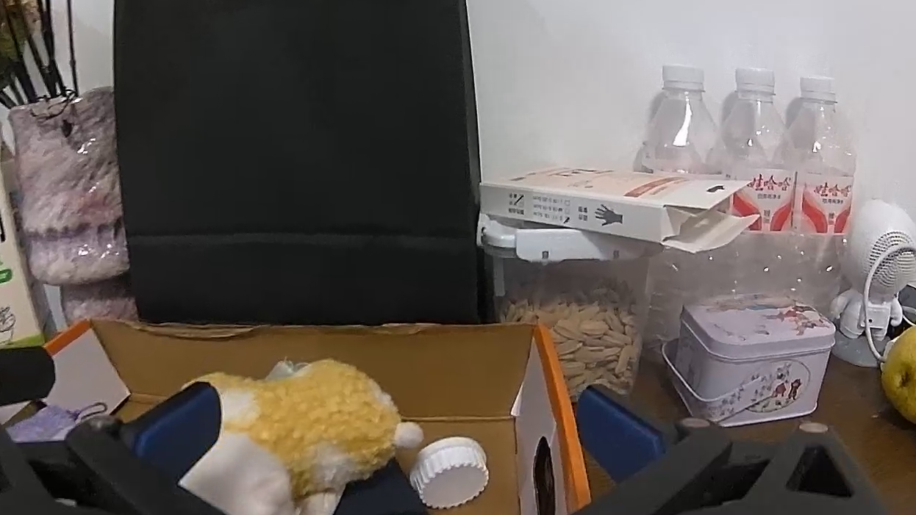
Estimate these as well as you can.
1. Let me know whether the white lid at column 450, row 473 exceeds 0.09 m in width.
No
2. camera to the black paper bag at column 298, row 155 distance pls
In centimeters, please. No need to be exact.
32 cm
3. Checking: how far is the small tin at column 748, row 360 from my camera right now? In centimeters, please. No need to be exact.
28 cm
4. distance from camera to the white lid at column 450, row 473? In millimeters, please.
251 mm
